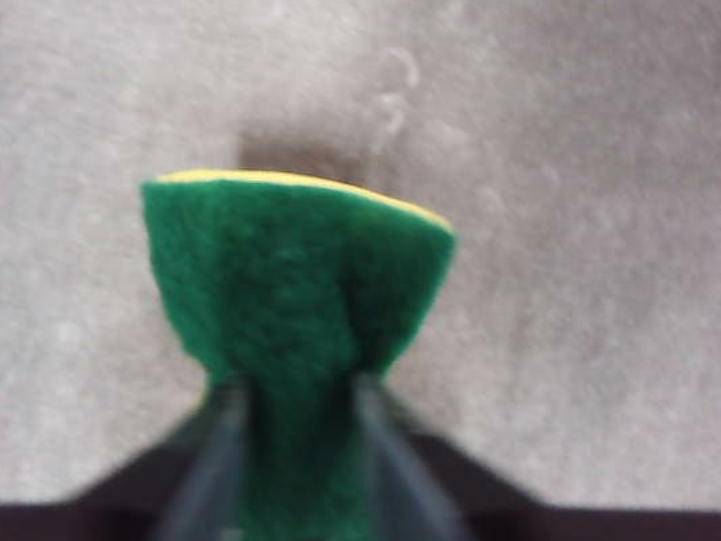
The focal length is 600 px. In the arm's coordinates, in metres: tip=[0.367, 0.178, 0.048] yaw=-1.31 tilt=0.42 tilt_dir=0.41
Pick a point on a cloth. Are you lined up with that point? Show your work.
Cloth: at (293, 275)
Where the gripper would land: (302, 388)
Error right in the image ≈ -0.002 m
Error up in the image ≈ 0.024 m
Image right, in the arm's axes = (cos(yaw), sin(yaw)) = (cos(-1.31), sin(-1.31)) = (0.258, -0.966)
Image up, in the arm's axes = (-sin(yaw), cos(yaw)) = (0.966, 0.258)
Move = error right · image right + error up · image up = -0.002 · (0.258, -0.966) + 0.024 · (0.966, 0.258) = (0.023, 0.008) m
New position = tip + move = (0.367, 0.178) + (0.023, 0.008) = (0.390, 0.186) m
Length of the move = √(0.023² + 0.008²) = 0.024 m
Lined up (within 0.02 m)? 0.024 ≥ 0.02, so no
